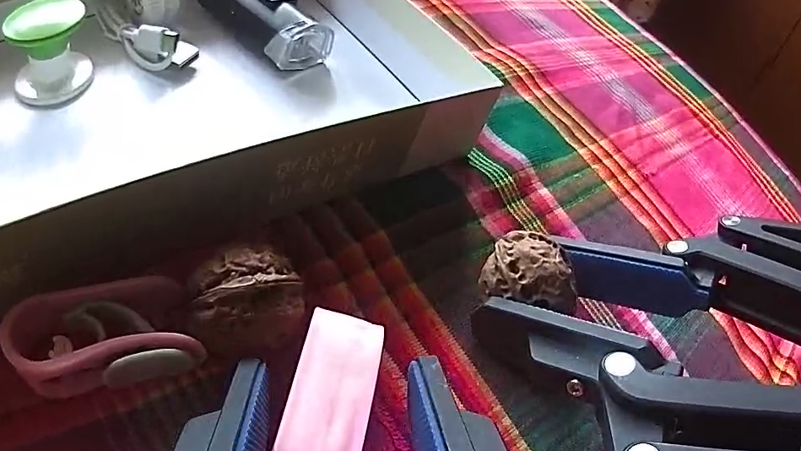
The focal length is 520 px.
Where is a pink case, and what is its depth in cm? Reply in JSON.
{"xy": [327, 418], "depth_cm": 10.3}
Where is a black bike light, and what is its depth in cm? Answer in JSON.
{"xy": [266, 21], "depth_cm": 19.3}
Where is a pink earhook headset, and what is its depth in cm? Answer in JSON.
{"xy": [84, 342], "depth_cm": 11.2}
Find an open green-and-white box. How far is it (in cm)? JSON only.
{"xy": [135, 207], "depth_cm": 11.9}
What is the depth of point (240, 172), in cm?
13.1
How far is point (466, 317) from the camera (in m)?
0.152
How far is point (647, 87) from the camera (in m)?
0.276
